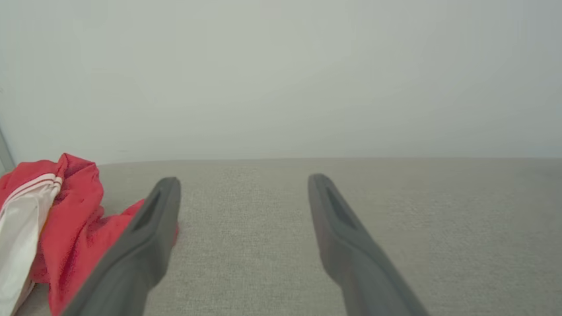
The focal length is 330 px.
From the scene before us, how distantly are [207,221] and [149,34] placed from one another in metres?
0.42

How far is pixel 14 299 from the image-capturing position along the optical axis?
225mm

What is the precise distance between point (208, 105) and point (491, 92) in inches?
22.07

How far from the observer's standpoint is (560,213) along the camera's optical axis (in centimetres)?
36.6

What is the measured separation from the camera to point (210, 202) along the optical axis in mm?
384

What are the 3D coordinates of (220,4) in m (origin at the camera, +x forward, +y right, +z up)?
(0.575, -0.109, 0.277)

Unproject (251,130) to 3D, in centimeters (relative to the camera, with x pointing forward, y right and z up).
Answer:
(68.0, -6.5, 5.8)

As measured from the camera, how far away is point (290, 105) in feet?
2.16

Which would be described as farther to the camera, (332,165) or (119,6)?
(119,6)

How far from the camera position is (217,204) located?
1.239 ft

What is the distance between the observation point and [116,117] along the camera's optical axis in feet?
2.18

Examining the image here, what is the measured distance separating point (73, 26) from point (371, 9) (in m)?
0.55

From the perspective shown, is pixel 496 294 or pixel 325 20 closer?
pixel 496 294

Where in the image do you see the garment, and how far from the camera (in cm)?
(69, 239), 24.0 cm

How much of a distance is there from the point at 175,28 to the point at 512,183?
58.8 cm

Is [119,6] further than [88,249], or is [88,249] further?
[119,6]

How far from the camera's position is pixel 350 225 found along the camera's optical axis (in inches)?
3.27

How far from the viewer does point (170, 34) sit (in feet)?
1.95
